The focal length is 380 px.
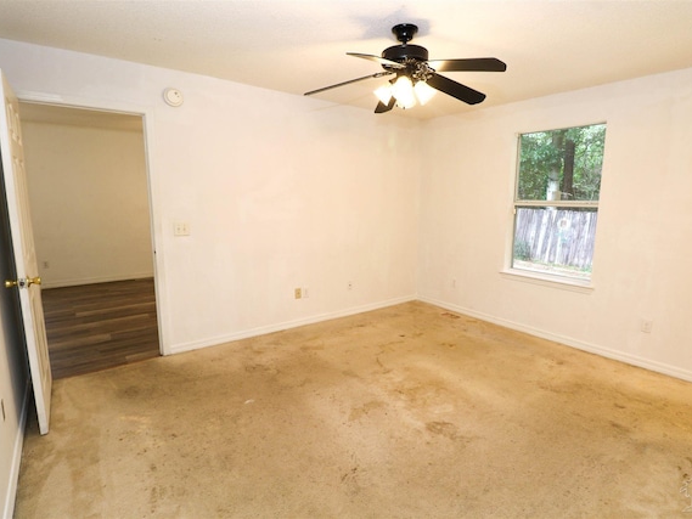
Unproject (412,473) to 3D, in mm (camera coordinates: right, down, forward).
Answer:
(339, 1077, 1891)

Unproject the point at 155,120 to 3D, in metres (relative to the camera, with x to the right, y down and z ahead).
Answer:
(-1.50, -1.09, 3.03)

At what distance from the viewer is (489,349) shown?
11.2 ft

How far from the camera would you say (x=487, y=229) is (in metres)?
4.14

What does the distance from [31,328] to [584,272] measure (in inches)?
164

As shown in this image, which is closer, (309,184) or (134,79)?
(134,79)

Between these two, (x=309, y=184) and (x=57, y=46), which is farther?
(x=309, y=184)

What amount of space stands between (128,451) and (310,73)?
2.83m

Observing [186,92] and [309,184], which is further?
[309,184]

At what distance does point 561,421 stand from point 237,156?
323cm

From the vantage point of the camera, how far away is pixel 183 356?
3.29m

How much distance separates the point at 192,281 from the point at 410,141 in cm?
300

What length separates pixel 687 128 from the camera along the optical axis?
8.94 ft

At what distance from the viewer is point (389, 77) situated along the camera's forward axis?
121 inches

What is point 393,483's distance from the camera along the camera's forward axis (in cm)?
183

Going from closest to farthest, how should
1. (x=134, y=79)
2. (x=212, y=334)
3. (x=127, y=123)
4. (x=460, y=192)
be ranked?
(x=134, y=79), (x=212, y=334), (x=460, y=192), (x=127, y=123)

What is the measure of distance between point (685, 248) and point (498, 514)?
2551 mm

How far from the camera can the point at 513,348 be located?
3457 mm

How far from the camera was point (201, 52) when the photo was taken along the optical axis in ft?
8.74

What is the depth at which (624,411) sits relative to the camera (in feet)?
7.95

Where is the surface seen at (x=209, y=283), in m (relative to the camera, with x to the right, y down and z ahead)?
(-1.23, 0.22, 3.46)

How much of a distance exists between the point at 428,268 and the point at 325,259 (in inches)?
58.4

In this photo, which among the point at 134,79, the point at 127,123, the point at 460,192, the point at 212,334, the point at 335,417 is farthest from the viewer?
the point at 127,123
